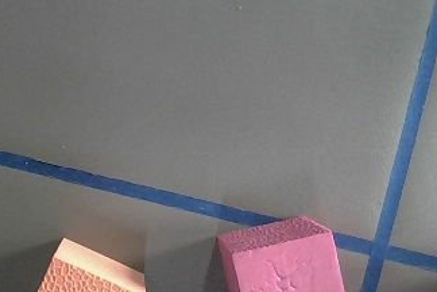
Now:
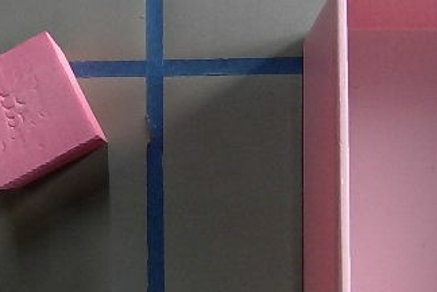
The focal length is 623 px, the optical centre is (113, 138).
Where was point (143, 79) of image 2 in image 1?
[367, 257]
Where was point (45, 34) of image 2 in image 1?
[329, 234]
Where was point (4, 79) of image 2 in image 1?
[285, 263]
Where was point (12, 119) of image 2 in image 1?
out of view
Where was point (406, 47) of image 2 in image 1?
out of view
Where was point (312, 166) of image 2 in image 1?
out of view
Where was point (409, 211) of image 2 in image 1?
out of view
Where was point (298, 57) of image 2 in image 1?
out of view
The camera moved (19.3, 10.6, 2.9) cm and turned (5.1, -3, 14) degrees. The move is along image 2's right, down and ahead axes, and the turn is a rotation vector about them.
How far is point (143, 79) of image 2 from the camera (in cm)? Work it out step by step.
Match in image 1: (367, 257)
Lens distortion: small
Corrected for the turn = (367, 257) rotated by (-5.1, 3, -14) degrees = (440, 246)
Shift in x = 440 − 143 = 297 px
Pixels from centre = 440 − 113 = 327 px
Depth = (focal length × move right − pixels from centre × move ahead) / shift = (623 × 19.3 − 327 × 2.9) / 297 = (12023.9 − 948.3) / 297 = 11075.6 / 297 = 37.3 cm
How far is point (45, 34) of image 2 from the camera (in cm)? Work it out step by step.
Match in image 1: (329, 234)
Lens distortion: small
Corrected for the turn = (329, 234) rotated by (-5.1, 3, -14) degrees = (394, 232)
Shift in x = 394 − 45 = 349 px
Pixels from centre = 394 − 113 = 281 px
Depth = (focal length × move right − pixels from centre × move ahead) / shift = (623 × 19.3 − 281 × 2.9) / 349 = (12023.9 − 814.9) / 349 = 11209 / 349 = 32.1 cm
